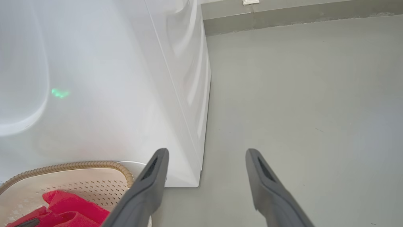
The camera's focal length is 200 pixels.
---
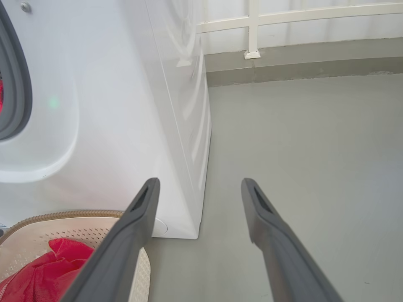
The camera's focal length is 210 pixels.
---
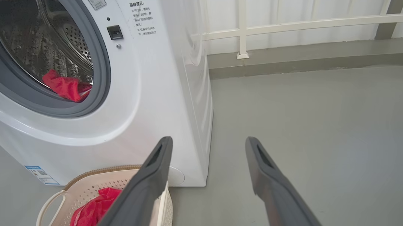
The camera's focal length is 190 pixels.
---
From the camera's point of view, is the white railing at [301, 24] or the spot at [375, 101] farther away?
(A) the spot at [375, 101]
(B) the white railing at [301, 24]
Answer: B
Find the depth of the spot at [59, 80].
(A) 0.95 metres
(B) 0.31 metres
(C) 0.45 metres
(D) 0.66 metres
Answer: C
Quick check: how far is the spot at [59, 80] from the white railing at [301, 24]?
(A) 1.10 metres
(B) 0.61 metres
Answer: A
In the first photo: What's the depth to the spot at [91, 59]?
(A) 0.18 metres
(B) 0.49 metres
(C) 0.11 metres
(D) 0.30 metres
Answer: A
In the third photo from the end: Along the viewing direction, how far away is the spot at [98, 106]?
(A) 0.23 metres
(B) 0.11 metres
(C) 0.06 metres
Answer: A
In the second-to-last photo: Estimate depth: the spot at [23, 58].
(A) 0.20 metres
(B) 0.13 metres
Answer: A
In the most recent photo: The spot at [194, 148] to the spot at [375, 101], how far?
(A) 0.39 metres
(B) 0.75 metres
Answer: B
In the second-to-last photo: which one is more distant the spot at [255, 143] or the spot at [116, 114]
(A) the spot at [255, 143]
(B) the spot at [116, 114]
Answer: A
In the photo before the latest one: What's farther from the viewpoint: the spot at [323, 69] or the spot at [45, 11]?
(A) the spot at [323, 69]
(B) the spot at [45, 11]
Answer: A
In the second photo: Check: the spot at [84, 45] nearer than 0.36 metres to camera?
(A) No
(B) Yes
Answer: B
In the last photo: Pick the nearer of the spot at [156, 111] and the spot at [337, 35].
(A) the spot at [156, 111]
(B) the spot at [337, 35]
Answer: A
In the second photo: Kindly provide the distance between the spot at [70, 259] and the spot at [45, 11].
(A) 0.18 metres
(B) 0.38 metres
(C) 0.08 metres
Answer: B
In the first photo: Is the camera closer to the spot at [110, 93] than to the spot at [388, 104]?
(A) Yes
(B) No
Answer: A
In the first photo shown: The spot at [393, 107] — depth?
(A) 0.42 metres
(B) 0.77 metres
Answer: A
